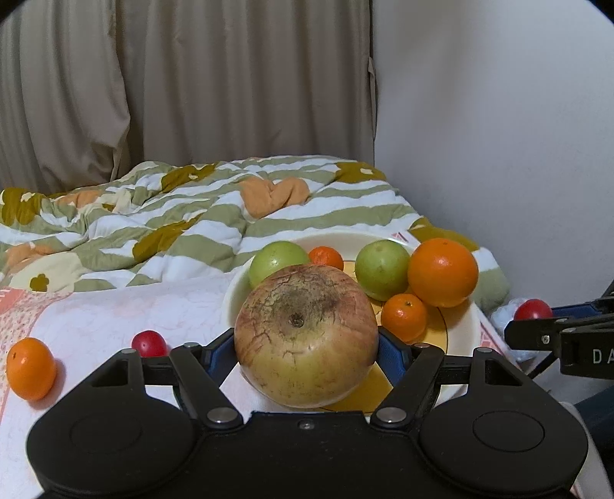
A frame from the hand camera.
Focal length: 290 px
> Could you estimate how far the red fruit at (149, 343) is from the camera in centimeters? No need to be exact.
19 centimetres
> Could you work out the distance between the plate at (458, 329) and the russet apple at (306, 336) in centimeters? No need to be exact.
16 centimetres
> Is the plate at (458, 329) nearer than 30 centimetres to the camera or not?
yes
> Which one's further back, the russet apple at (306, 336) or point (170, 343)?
point (170, 343)
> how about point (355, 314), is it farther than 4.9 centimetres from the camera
yes
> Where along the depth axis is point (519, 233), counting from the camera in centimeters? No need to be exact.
58 centimetres
